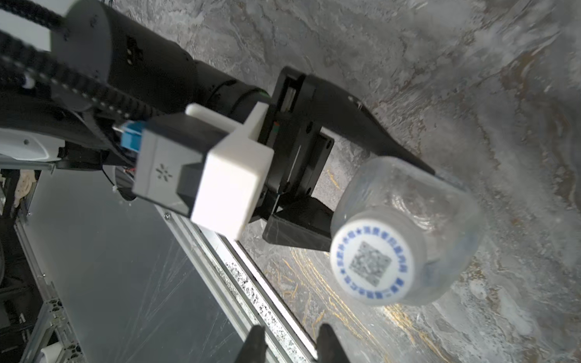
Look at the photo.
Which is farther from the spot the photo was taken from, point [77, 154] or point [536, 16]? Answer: Of point [77, 154] and point [536, 16], the camera is farther from point [77, 154].
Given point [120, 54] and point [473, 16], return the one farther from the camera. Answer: Between point [120, 54] and point [473, 16], the more distant from the lens is point [473, 16].
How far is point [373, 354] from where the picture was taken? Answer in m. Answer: The z-distance from the camera to point [373, 354] is 0.277m.
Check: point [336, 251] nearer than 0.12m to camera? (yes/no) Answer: Yes.
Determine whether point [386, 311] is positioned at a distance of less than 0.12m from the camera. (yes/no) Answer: No.
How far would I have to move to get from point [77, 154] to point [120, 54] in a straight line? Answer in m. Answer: A string stretched from point [77, 154] to point [120, 54] would measure 0.276m.
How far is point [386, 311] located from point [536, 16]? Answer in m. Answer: distance from point [386, 311] to point [536, 16] is roughly 0.285m
